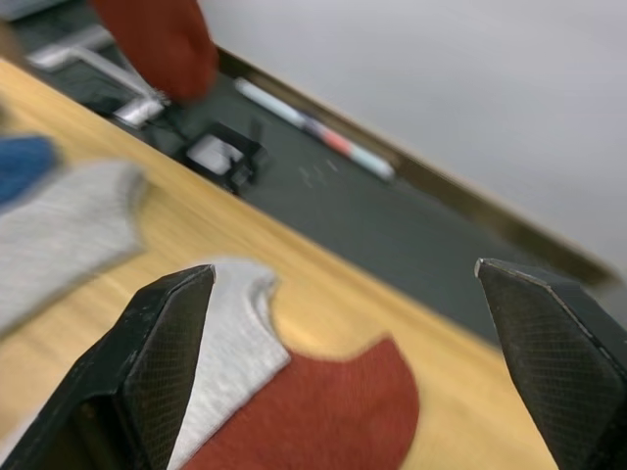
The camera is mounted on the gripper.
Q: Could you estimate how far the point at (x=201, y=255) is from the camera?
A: 26.4 cm
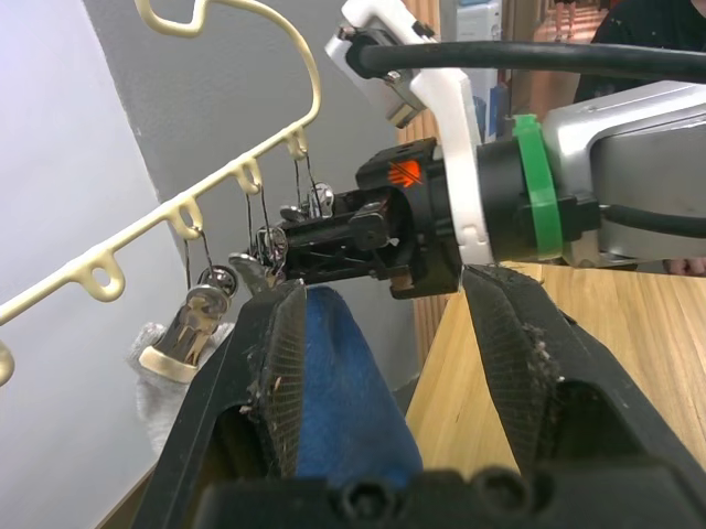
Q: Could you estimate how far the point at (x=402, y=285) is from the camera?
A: 17.3 cm
